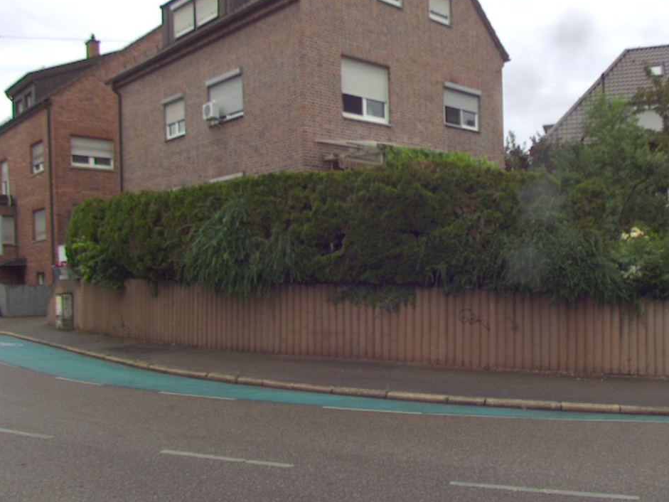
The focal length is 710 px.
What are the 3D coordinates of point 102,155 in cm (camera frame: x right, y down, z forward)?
(-1000, -399, 3196)

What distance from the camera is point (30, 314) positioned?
29.6 metres

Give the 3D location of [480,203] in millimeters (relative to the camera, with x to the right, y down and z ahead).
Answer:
(2926, -910, 13958)

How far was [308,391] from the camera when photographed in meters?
11.8

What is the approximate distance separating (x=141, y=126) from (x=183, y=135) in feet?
8.84

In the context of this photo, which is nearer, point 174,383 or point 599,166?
point 174,383

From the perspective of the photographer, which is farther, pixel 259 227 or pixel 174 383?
pixel 259 227

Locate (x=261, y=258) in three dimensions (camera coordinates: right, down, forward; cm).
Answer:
(-158, 17, 1574)

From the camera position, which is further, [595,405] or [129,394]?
[129,394]

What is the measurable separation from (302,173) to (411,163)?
99.3 inches

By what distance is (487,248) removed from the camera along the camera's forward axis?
14.4 metres

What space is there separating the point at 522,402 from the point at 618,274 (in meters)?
4.59

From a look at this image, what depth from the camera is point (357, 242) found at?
14694mm

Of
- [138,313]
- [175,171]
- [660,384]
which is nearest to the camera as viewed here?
[660,384]

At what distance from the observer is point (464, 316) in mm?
14413

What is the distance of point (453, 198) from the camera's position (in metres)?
14.1

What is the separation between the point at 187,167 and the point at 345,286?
9358 mm

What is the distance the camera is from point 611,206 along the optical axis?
1528 cm

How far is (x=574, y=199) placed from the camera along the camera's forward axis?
13760mm

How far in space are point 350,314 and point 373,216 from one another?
222 cm

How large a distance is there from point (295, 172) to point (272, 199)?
298cm

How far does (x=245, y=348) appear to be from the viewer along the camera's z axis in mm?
16543

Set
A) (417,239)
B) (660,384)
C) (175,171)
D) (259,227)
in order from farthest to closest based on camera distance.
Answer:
(175,171) → (259,227) → (417,239) → (660,384)
